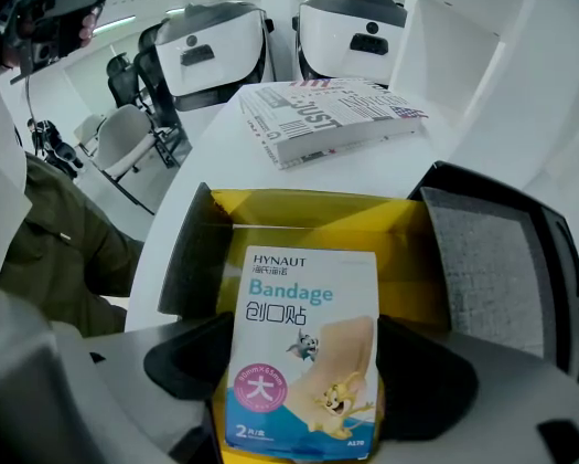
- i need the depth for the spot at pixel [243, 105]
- In camera coordinates, the spot at pixel [243, 105] has a depth of 21.2 cm.
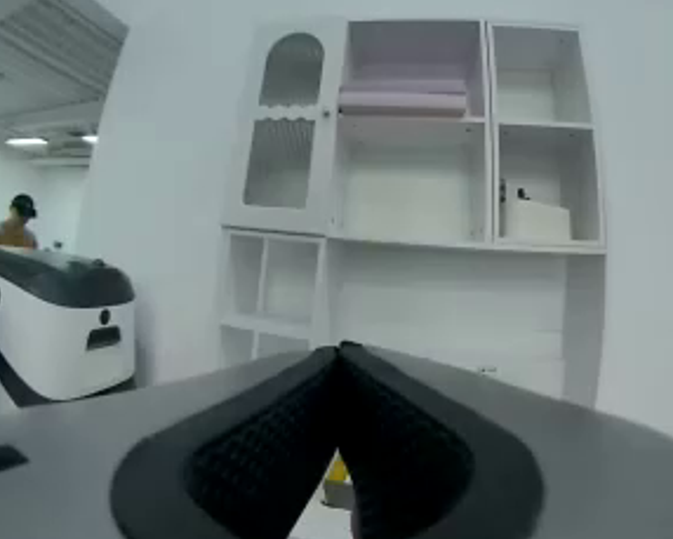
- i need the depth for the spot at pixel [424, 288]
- In camera coordinates, the spot at pixel [424, 288] has a depth of 108.9 cm.
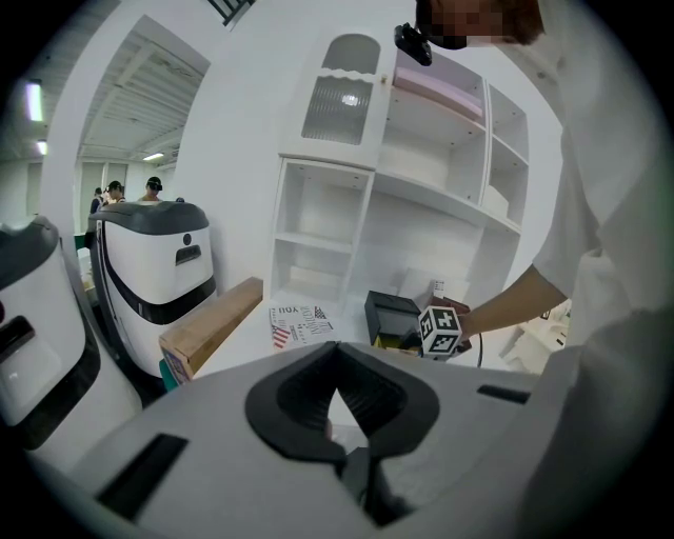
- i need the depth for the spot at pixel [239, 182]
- In camera coordinates, the spot at pixel [239, 182] has a depth of 74.4 cm.
